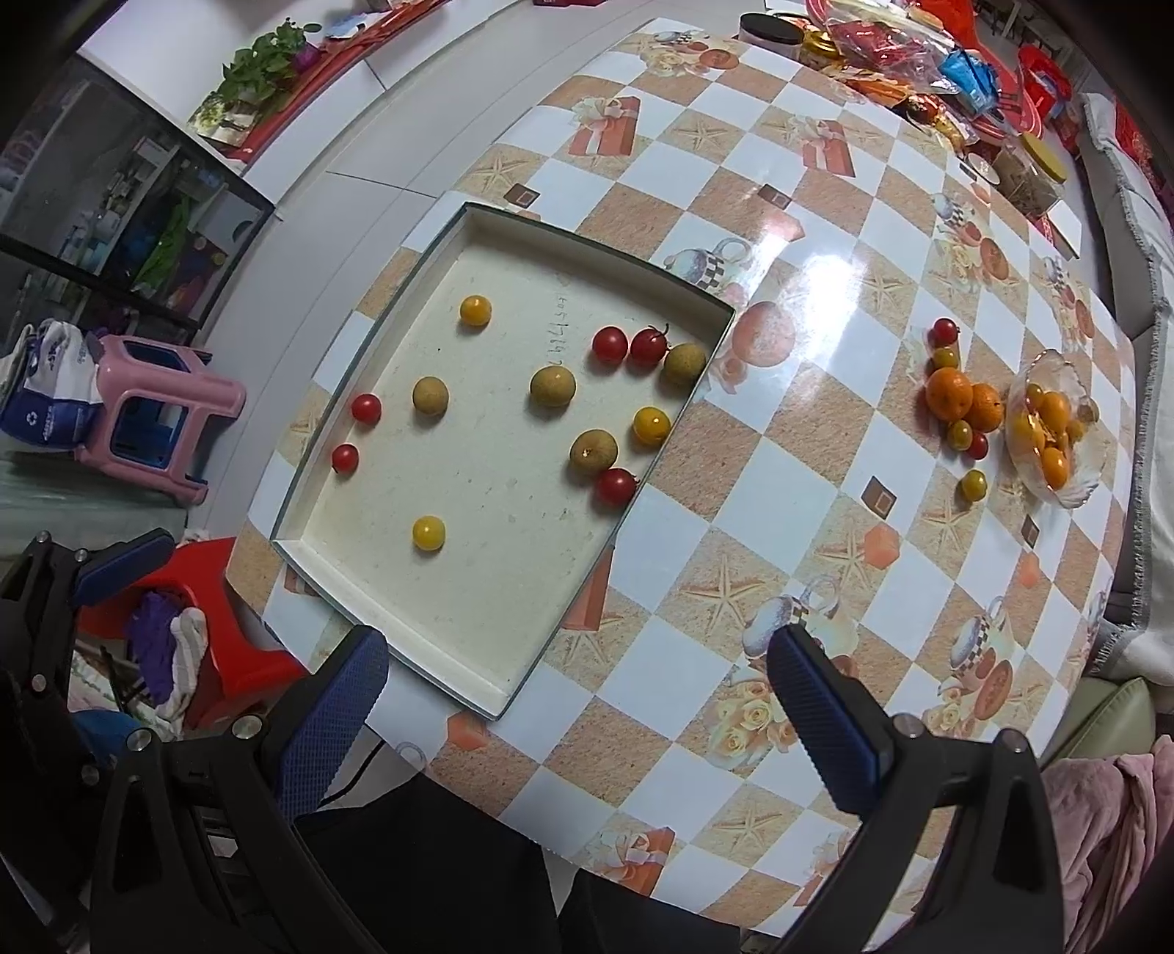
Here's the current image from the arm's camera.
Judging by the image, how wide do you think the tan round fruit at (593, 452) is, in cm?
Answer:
2.7 cm
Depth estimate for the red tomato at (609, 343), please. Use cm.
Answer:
26.0 cm
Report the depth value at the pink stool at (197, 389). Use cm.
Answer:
83.0 cm
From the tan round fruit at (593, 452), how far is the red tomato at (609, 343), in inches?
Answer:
2.7 in
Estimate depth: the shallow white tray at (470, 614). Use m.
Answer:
0.281 m
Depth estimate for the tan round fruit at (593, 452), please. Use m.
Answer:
0.252 m
